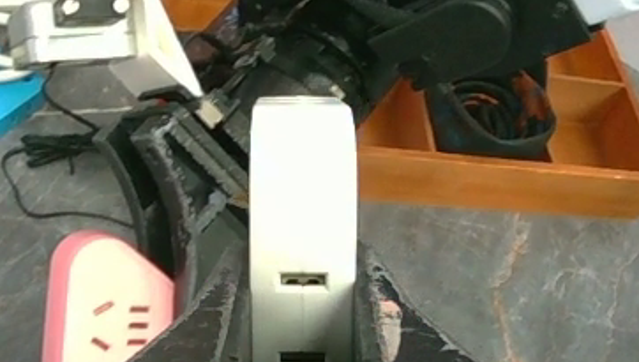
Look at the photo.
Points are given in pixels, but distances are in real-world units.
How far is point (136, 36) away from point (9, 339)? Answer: 7.4 in
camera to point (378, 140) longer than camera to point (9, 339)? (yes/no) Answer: yes
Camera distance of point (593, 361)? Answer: 18.5 in
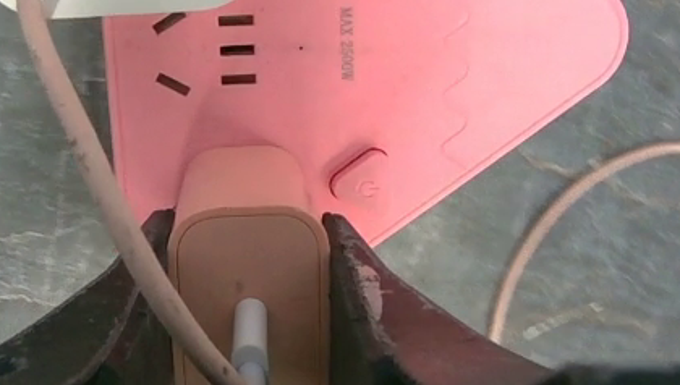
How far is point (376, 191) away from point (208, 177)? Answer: 1.7 in
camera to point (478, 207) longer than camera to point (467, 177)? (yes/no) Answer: yes
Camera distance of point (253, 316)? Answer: 4.5 in
